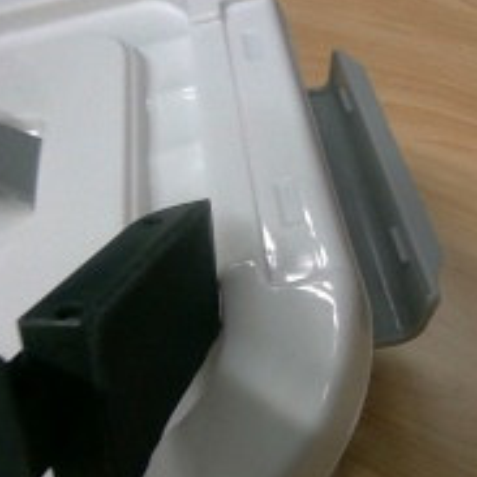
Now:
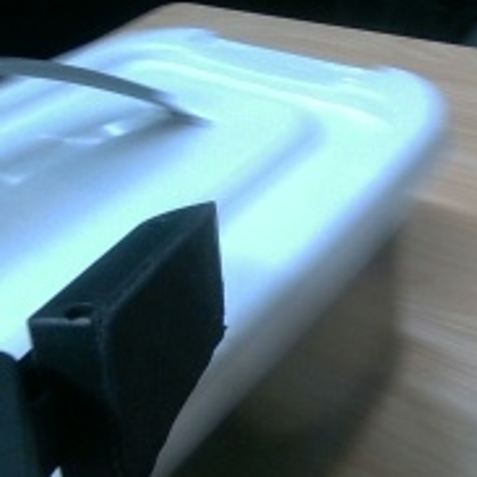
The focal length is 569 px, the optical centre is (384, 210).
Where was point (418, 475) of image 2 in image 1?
out of view
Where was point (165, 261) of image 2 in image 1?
on the gripper
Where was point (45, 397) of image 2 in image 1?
on the gripper
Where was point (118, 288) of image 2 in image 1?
on the gripper
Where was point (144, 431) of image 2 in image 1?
on the gripper
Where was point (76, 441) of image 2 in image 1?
on the gripper
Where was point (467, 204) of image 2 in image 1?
out of view
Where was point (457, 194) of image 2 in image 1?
out of view
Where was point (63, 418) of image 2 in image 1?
on the gripper
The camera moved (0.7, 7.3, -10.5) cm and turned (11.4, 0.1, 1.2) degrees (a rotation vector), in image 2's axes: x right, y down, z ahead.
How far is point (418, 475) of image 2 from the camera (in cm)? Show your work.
Same point in image 1: out of view, so can't triangulate
Estimated depth ≈ 22.5 cm
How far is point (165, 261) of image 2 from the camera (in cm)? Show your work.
Same point in image 1: it moves with the camera, so can't triangulate
Estimated depth ≈ 7.4 cm
